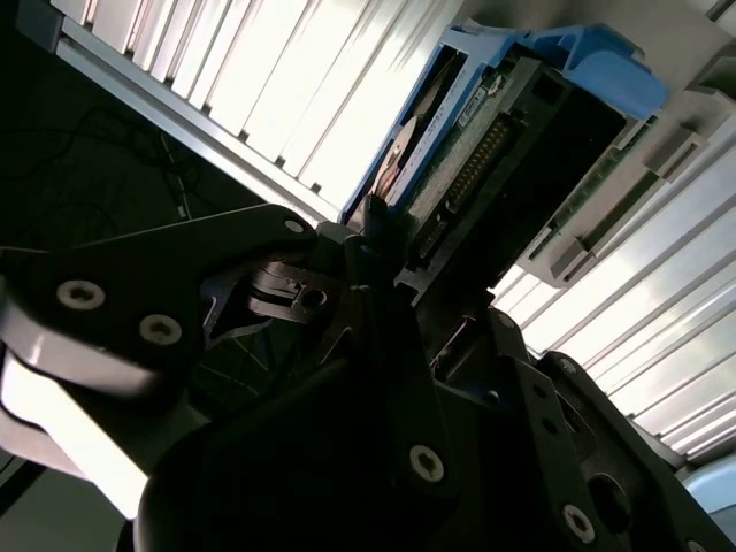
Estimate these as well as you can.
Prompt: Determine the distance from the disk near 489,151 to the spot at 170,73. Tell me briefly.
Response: Approximately 379mm.

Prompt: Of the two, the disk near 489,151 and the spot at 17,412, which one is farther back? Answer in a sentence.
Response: The disk near 489,151 is further.

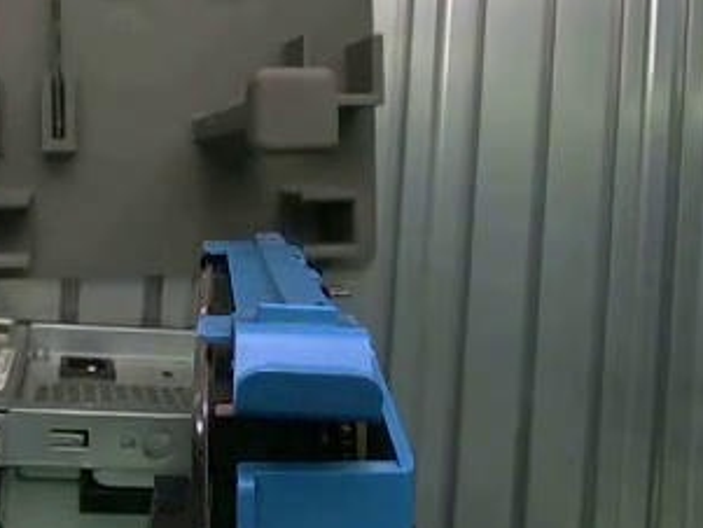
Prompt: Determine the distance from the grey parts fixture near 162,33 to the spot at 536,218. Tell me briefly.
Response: Approximately 219mm.

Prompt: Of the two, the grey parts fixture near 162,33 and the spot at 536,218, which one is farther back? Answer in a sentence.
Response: The spot at 536,218 is further.

